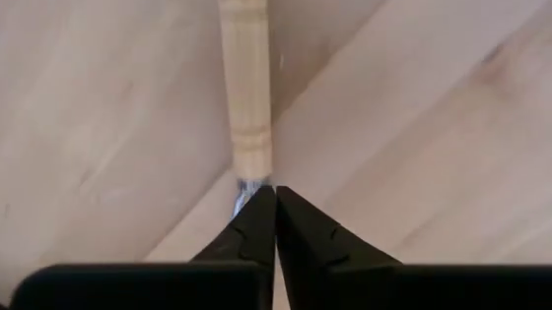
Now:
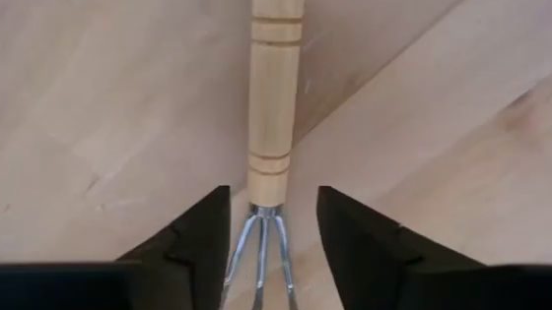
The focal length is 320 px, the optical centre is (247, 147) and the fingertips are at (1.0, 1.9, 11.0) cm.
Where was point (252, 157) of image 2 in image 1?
[235, 136]
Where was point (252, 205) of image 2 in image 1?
[240, 181]
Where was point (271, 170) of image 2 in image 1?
[254, 145]
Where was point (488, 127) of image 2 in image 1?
[464, 86]
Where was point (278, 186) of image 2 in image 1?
[263, 158]
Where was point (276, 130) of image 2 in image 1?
[254, 106]
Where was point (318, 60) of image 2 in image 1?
[290, 32]
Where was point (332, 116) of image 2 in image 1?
[310, 87]
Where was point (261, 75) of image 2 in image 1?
[231, 49]
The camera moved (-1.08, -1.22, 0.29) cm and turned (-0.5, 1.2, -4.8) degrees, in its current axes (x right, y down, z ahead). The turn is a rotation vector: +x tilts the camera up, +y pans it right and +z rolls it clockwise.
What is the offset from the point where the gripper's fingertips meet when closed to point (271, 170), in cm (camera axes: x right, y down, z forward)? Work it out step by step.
In image 1: (254, 145)
Lens distortion: small
With the camera's turn undone = (254, 145) rotated by (0.5, -1.2, 4.8) degrees = (248, 143)
Shift in y = 143 - 170 = -27 px
Pixels from centre = 143 - 147 = -4 px
Depth = (focal length · move down - pixels from centre · move ahead) / shift = (320 · (-1.22) - (-4) · 0.29) / (-27) = (-390.4 - (-1.16)) / (-27) = -389.24 / (-27) = 14.4 cm
Right of the camera = (x - centre x) · depth / focal length = (271 - 247) · 14.4 / 320 = 1.1 cm
Down from the camera = (y - centre y) · depth / focal length = (170 - 147) · 14.4 / 320 = 1.0 cm
From the fingertips = (right, down, depth) - fingertips = (1.1, 1.0, 14.4) - (1.0, 1.9, 11.0) = (0.1, -0.9, 3.4) cm
Between the fingers? no
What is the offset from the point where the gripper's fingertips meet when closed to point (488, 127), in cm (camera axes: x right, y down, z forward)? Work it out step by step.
In image 1: (464, 86)
Lens distortion: small
With the camera's turn undone = (464, 86) rotated by (0.5, -1.2, 4.8) degrees = (459, 102)
Shift in x = 459 - 488 = -29 px
Pixels from centre = 459 - 247 = 212 px
Depth = (focal length · move right - pixels from centre · move ahead) / shift = (320 · (-1.08) - 212 · 0.29) / (-29) = (-345.6 - 61.48) / (-29) = -407.08 / (-29) = 14.0 cm
Right of the camera ≈ 10.7 cm
Down from the camera ≈ -0.9 cm
From the fingertips = (right, down, depth) - fingertips = (10.7, -0.9, 14.0) - (1.0, 1.9, 11.0) = (9.7, -2.8, 3.0) cm
Between the fingers? no
